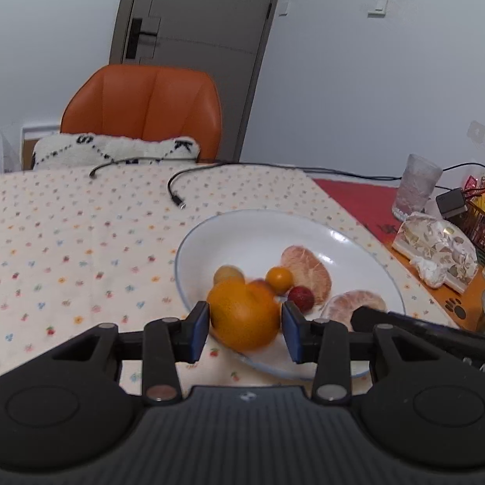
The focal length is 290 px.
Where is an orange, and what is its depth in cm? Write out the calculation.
Location: (279, 278)
Edges: (272, 267), (288, 289)
Size in the image = √((288 - 272)² + (289 - 267)²) = 27 px
Real size ≈ 2.4 cm
Distance = focal length × real size / size in the image = 290 × 2.4 / 27 = 25.8 cm
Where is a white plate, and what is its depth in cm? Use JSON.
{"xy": [250, 241], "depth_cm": 29.9}
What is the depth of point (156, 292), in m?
0.236
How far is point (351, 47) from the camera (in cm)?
92.6
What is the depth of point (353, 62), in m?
0.941
